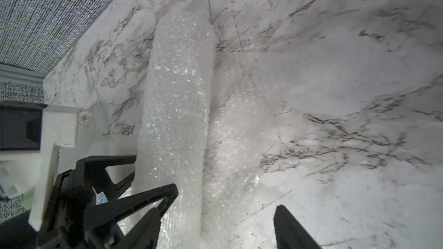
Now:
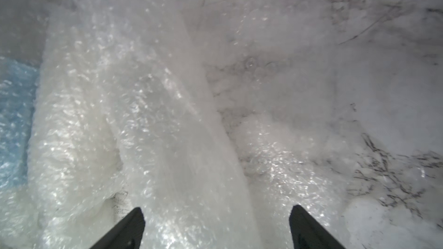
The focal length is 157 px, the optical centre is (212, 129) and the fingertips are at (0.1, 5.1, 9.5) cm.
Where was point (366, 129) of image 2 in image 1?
[304, 111]
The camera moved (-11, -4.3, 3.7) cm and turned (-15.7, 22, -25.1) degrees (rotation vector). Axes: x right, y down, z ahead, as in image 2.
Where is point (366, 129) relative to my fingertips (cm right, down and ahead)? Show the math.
In image 1: (304, 111)
Lens distortion: small
Without the rotation = (304, 111) rotated by (15.7, -22, 25.1) degrees = (246, 97)
Parallax in x = 246 - 366 = -120 px
Pixels from centre = 246 - 212 = 34 px
Depth = (focal length × move right - pixels from centre × move ahead) / parallax = (157 × (-11) - 34 × 3.7) / (-120) = (-1727 - 125.8) / (-120) = -1852.8 / (-120) = 15.4 cm
Right of the camera = (x - centre x) × depth / focal length = (366 - 212) × 15.4 / 157 = 15.1 cm
Down from the camera = (y - centre y) × depth / focal length = (129 - 129) × 15.4 / 157 = 0.0 cm
From the fingertips = (right, down, depth) - fingertips = (15.1, 0.0, 15.4) - (0.1, 5.1, 9.5) = (15.0, -5.1, 5.9) cm
Would the fingertips close on that exact spot? no
